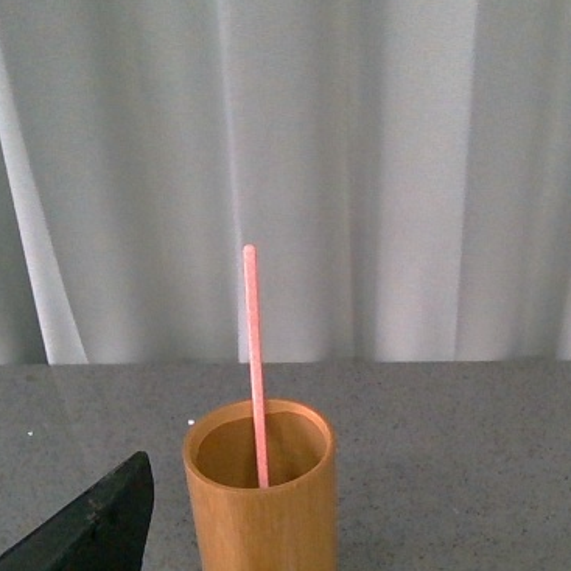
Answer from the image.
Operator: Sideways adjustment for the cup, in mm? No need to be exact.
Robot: 49 millimeters left
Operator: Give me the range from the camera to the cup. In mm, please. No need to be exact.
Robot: approximately 323 millimeters
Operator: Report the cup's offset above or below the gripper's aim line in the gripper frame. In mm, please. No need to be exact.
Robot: 187 millimeters down
